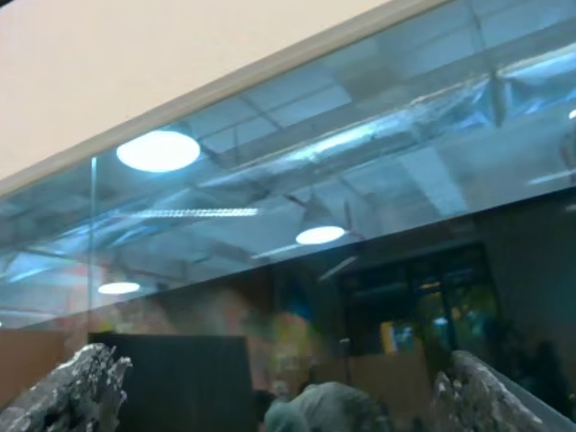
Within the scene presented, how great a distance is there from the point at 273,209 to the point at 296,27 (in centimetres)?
70.8

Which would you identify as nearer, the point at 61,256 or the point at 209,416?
the point at 209,416

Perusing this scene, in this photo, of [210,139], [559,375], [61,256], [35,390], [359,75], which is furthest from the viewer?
[61,256]

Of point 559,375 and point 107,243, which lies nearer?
point 559,375

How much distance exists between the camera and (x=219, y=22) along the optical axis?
116.1 centimetres

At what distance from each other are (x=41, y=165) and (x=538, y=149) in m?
1.434

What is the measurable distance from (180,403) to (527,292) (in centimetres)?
91.0

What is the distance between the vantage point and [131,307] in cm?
169.4

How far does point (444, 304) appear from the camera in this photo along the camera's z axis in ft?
3.914

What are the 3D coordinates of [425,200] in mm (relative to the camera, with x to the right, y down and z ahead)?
(400, -45, 1386)

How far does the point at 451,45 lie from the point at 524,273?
0.660 metres

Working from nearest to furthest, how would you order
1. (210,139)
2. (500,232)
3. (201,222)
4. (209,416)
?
(500,232), (209,416), (210,139), (201,222)

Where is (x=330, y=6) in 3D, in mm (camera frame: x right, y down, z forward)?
(93, -460, 1022)

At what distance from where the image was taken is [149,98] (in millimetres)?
1248

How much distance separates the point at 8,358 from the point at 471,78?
55.46 inches

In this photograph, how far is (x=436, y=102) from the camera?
4.595ft

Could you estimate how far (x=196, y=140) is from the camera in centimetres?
157.2

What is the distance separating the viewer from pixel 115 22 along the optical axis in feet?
4.407

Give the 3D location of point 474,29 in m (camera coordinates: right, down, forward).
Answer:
(0.516, -0.514, 1.288)

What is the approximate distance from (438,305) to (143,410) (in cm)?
79.0

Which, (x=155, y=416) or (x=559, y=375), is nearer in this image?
(x=559, y=375)

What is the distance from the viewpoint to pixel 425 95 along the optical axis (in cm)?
139.7

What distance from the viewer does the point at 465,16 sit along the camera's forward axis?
125.7cm
